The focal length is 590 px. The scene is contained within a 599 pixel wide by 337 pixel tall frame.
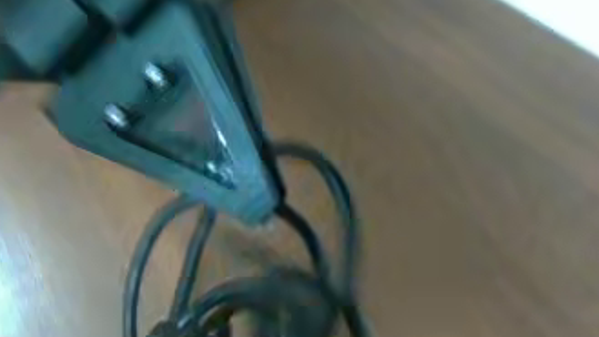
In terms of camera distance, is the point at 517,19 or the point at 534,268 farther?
the point at 517,19

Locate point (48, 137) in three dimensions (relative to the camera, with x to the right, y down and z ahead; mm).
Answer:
(-268, -33, 603)

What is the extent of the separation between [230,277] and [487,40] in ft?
1.296

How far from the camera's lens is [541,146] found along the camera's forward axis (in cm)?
57.5

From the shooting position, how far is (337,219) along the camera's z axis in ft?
1.736

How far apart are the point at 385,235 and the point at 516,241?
105 mm

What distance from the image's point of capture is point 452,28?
0.692 meters

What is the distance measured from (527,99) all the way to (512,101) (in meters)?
0.015

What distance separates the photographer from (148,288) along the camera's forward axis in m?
0.488

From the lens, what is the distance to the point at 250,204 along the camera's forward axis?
213 millimetres

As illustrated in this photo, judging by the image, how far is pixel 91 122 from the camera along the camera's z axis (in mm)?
203

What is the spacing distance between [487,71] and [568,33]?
109mm

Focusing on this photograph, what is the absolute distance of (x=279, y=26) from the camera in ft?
2.322

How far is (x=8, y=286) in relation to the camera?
49.1cm

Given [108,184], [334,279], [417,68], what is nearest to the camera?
[334,279]

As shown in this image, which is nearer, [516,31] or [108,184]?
[108,184]

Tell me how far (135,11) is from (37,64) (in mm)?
37

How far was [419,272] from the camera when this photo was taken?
0.495m

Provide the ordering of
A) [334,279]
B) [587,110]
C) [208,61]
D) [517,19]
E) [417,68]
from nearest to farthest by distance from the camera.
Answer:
[208,61] < [334,279] < [587,110] < [417,68] < [517,19]

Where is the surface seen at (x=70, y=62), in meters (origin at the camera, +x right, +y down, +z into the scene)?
(-0.078, -0.036, 0.192)

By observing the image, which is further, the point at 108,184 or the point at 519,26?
the point at 519,26

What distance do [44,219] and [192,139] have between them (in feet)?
1.274

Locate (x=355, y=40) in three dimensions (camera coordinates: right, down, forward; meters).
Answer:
(0.063, -0.147, 0.684)
